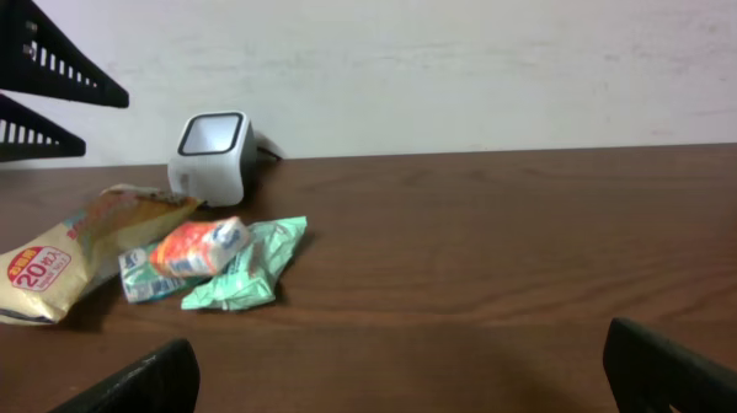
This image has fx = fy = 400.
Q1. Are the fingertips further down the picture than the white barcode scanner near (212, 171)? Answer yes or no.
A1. yes

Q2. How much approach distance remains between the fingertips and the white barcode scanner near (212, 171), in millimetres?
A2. approx. 379 millimetres

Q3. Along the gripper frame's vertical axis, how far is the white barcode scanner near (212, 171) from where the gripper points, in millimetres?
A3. down by 72 millimetres

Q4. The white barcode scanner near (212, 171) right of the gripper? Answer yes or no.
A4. no

